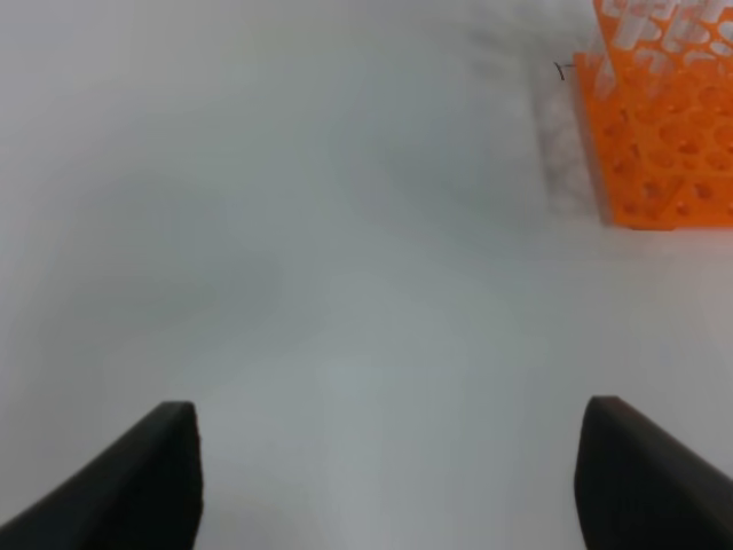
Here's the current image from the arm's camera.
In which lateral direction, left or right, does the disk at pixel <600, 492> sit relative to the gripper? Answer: The camera can't see the disk from here.
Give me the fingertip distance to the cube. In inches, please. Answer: I can't see the cube here.
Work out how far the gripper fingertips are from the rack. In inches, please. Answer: The distance from the fingertips to the rack is 13.7 inches.
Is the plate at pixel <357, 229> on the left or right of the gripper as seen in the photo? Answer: The camera can't see the plate from here.
